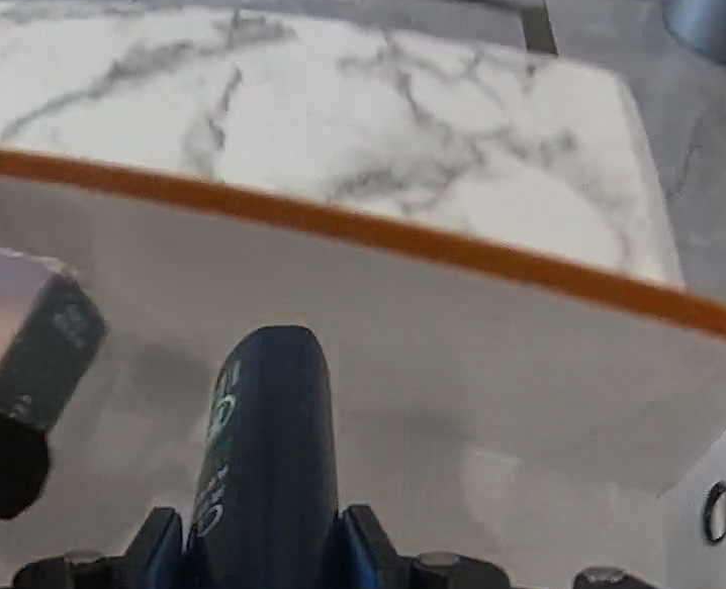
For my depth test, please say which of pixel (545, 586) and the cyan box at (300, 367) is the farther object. This photo doesn't show any cyan box.
How much distance lies between pixel (453, 489) and pixel (662, 469), point to point? The estimated distance from pixel (662, 469) to pixel (453, 489) is 86 mm.
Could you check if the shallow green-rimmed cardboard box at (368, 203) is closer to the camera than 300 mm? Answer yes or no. I can't find the shallow green-rimmed cardboard box in this picture.
What distance is the orange-rimmed box at (374, 231) from the camera at? Looking through the camera, the orange-rimmed box at (374, 231) is about 230 mm away.
